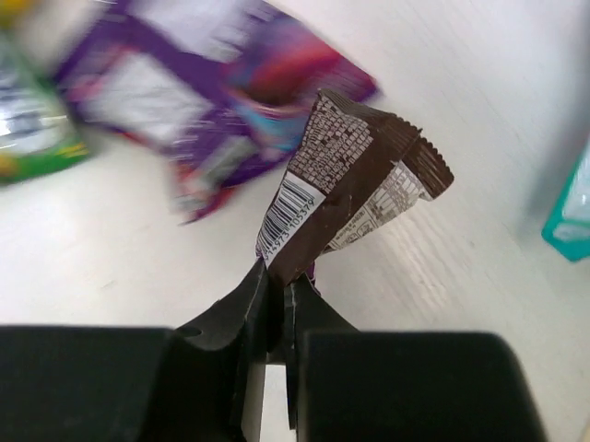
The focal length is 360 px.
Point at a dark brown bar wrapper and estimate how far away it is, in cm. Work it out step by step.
Position in the image: (363, 165)
Edges: (306, 130), (366, 233)
Size in pixels = √((366 - 306)² + (233 - 130)²) = 119 px
Actual size ≈ 4.0 cm
Depth = focal length · actual size / size in pixels = 360 · 4.0 / 119 = 12.1 cm
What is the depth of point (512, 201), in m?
0.21
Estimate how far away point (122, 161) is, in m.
0.25
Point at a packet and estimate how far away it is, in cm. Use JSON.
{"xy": [41, 143], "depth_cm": 23.5}
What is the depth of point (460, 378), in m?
0.03
